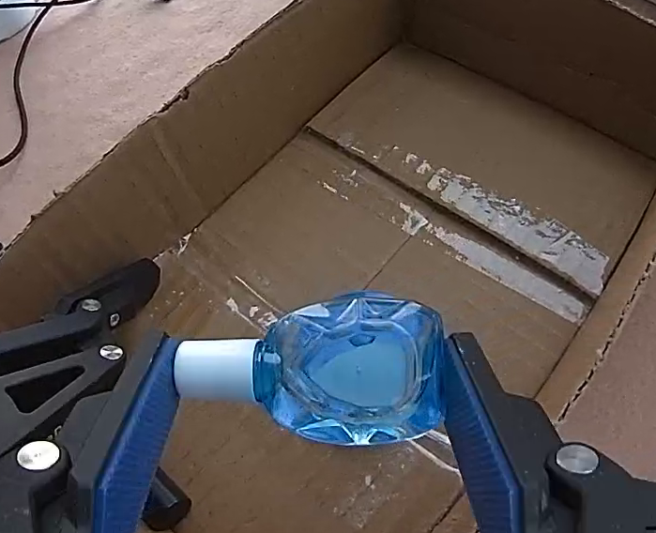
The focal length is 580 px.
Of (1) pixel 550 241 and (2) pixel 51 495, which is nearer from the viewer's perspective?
(2) pixel 51 495

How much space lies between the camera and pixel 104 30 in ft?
1.128

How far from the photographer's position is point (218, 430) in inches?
7.95

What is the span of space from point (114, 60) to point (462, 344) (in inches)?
11.86

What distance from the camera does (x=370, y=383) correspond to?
0.354ft

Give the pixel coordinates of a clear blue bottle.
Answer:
(349, 384)

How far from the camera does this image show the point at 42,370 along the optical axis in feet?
0.494

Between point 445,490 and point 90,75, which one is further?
point 90,75

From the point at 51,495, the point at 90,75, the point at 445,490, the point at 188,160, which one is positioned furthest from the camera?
the point at 90,75

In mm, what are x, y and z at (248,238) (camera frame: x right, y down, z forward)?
(-34, -11, 243)

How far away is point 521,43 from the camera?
0.243 m

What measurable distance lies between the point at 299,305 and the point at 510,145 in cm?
11.7

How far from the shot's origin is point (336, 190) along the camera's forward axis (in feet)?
0.818

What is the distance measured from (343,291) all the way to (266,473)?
0.076m

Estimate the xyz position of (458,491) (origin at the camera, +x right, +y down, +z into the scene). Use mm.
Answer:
(43, 75, 179)

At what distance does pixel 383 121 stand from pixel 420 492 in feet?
0.535

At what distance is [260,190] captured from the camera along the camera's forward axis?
0.256 metres

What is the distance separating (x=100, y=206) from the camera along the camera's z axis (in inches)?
8.11
